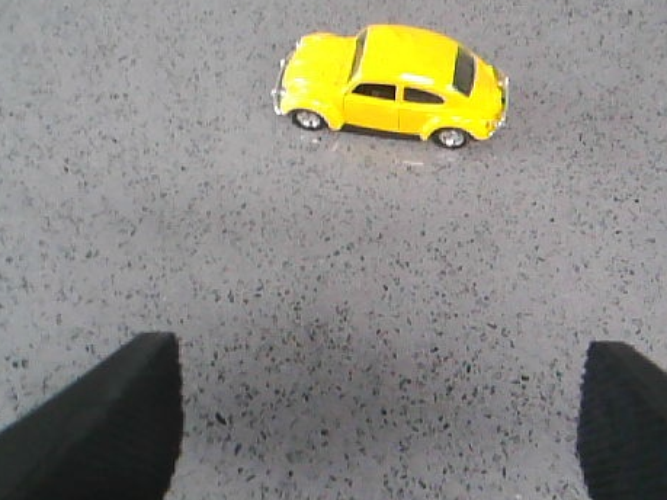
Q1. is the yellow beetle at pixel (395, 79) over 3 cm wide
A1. yes

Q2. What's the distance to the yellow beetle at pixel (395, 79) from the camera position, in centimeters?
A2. 32.1 cm

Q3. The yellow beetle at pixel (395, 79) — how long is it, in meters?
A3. 0.110 m

